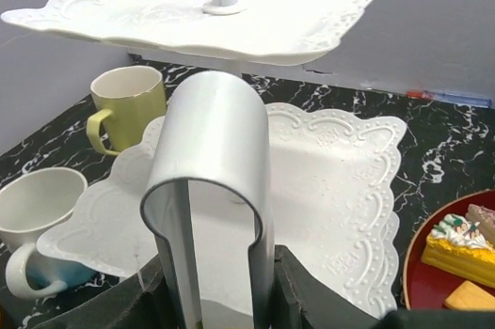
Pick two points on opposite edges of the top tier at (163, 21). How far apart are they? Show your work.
Actual size ~ 14.3 cm
Endpoints: (4, 21), (356, 21)
Size in pixels = 356 - 4 = 352 px
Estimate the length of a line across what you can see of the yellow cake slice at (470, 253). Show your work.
Actual size ~ 4.3 cm
Endpoints: (462, 276), (479, 231)
Size in pixels = sqrt((479 - 462)**2 + (276 - 231)**2) = 48 px
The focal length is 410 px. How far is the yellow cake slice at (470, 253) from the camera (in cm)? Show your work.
Distance from the camera = focal length * actual size / size in pixels = 410 * 4.3 / 48 = 36.7 cm
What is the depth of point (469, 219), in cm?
40.4
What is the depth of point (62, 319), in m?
0.080
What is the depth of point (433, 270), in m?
0.379
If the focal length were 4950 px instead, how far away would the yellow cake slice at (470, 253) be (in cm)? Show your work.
Distance from the camera = focal length * actual size / size in pixels = 4950 * 4.3 / 48 = 443.4 cm
